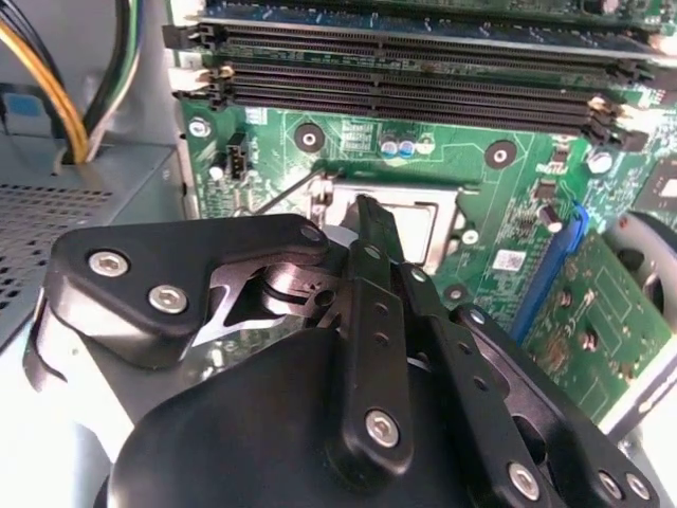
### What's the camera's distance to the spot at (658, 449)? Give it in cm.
About 23.0 centimeters.

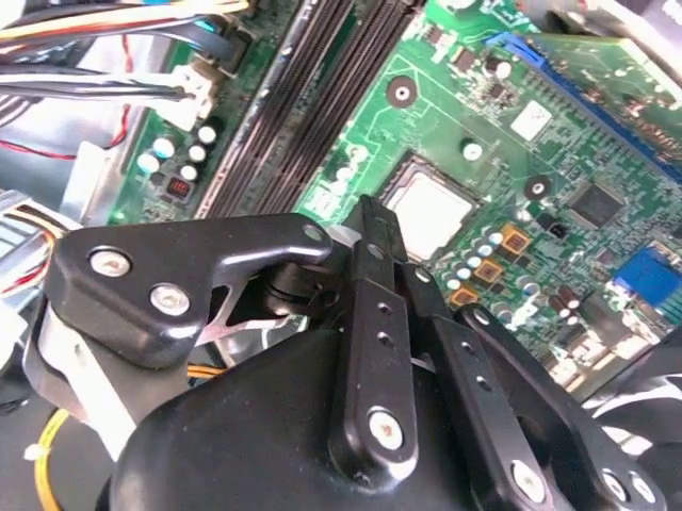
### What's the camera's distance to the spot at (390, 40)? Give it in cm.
About 15.0 centimeters.

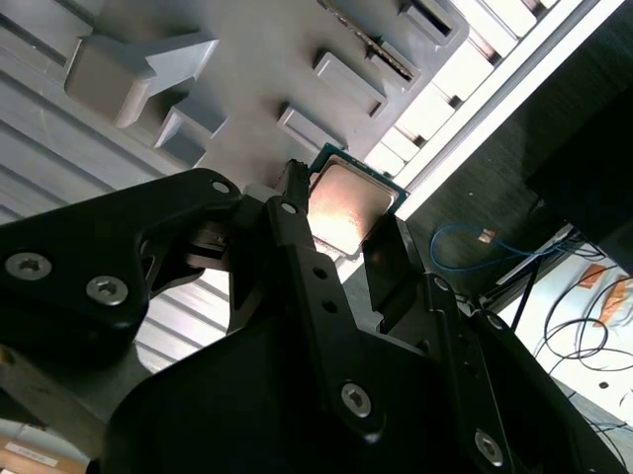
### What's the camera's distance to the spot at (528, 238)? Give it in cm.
About 134.3 centimeters.

